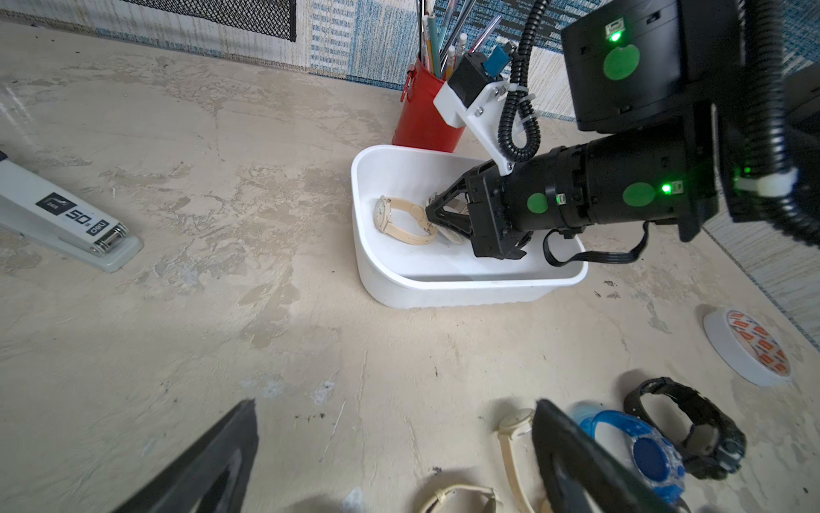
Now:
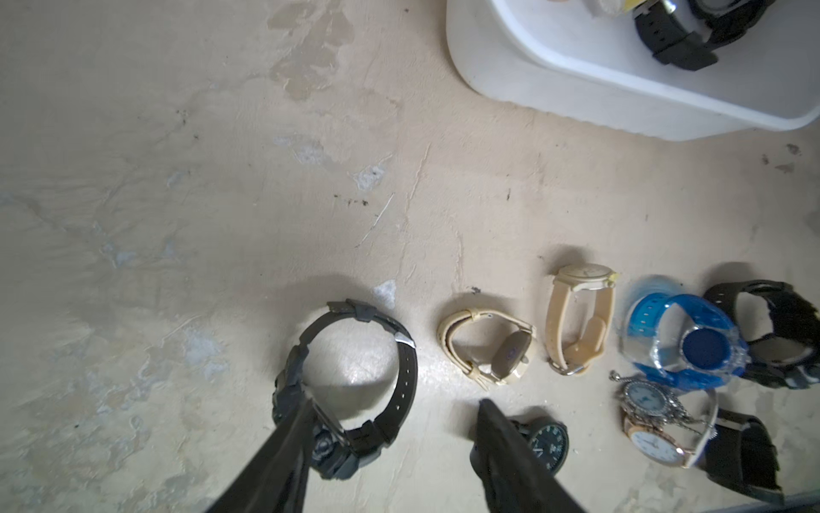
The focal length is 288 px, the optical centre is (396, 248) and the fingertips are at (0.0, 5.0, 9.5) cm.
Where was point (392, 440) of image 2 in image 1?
out of view
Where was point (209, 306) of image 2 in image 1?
out of view
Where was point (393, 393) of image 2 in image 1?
out of view
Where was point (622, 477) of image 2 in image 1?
out of view
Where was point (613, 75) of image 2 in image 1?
[458, 284]
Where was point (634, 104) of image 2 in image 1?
[485, 293]
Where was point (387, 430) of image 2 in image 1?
out of view
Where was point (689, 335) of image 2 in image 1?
[635, 450]
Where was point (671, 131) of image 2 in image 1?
[523, 297]
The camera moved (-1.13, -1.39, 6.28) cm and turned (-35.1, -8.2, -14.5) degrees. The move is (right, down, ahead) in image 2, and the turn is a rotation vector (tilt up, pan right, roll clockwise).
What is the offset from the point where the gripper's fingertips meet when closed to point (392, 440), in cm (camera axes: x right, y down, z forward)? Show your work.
In image 1: out of view, so can't triangulate
Depth by eye ~ 15.0 cm
Right of the camera ~ -0.2 cm
Down from the camera ~ 9.4 cm
From the fingertips = (right, down, depth) - fingertips = (-0.2, 9.4, 15.0) - (0.0, 5.0, 9.5) = (-0.2, 4.4, 5.5) cm
Between the fingers? no
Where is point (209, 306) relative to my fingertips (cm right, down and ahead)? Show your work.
In image 1: out of view, so can't triangulate
Depth by eye ~ 16.1 cm
Right of the camera ~ -10.5 cm
Down from the camera ~ 3.0 cm
From the fingertips = (right, down, depth) - fingertips = (-10.5, 3.0, 16.1) - (0.0, 5.0, 9.5) = (-10.5, -2.0, 6.6) cm
Between the fingers? no
